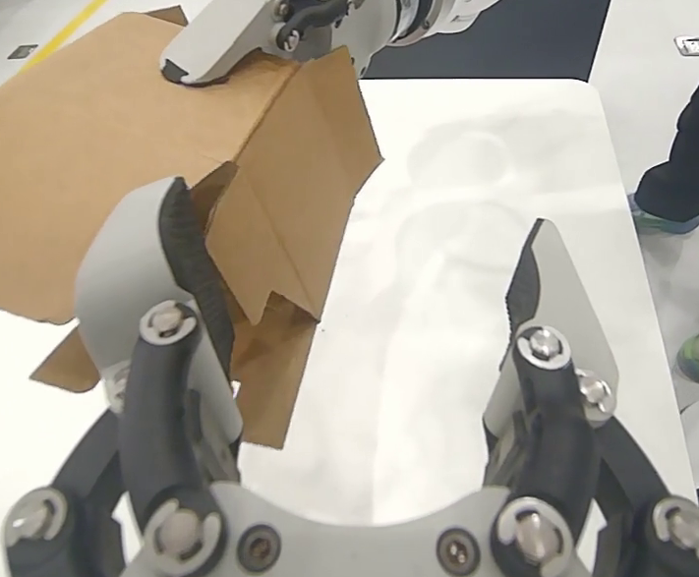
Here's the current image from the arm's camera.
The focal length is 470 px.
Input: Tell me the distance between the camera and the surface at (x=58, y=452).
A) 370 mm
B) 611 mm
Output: A
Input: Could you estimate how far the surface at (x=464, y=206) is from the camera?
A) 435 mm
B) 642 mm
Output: A
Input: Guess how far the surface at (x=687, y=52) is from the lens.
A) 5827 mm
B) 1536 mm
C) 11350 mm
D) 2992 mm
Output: B
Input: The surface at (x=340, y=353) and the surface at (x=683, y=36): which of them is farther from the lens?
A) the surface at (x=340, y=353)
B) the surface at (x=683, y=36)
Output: B
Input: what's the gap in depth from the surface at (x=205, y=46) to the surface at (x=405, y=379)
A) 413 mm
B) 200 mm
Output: B
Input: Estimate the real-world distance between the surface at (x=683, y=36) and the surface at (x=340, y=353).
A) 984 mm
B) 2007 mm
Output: B
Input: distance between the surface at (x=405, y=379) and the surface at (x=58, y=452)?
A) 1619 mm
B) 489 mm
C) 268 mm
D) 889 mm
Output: C
